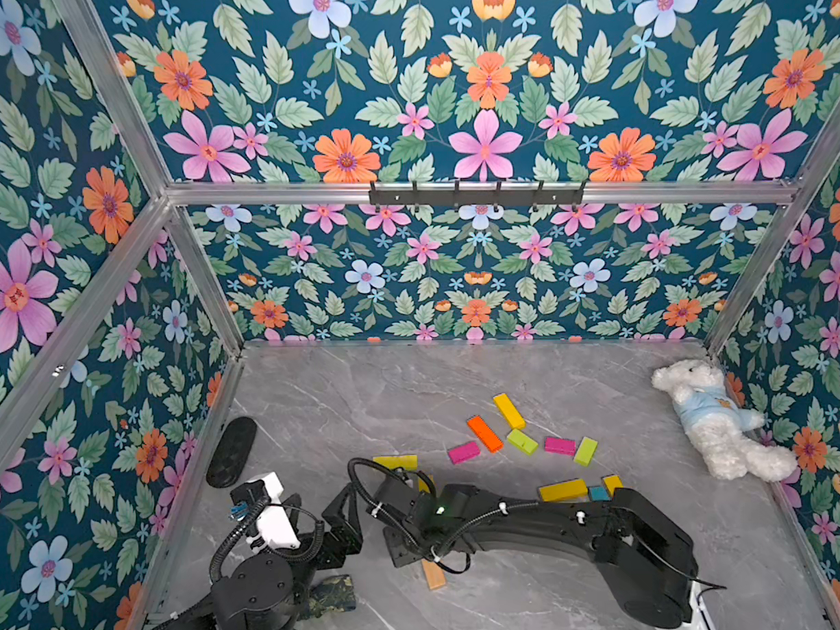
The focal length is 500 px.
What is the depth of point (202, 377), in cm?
113.7
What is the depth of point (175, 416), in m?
1.034
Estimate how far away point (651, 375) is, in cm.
110.4
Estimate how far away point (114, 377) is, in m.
0.851
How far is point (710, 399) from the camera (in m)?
0.996
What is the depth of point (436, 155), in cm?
90.6
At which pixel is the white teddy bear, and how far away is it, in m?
(703, 401), 0.992 m
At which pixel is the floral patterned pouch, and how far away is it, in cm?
(341, 594), 83.4 cm
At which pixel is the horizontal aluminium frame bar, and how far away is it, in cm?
(173, 192), 94.7 cm
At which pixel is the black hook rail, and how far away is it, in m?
(499, 196), 0.935 m
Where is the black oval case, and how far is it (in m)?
(233, 447), 1.008 m
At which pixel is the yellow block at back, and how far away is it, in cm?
(507, 408), 109.5 cm
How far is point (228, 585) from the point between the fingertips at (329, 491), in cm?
21.6
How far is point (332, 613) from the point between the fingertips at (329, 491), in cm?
28.0
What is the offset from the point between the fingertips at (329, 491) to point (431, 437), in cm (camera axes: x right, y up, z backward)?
12.5, 3.8, -38.1
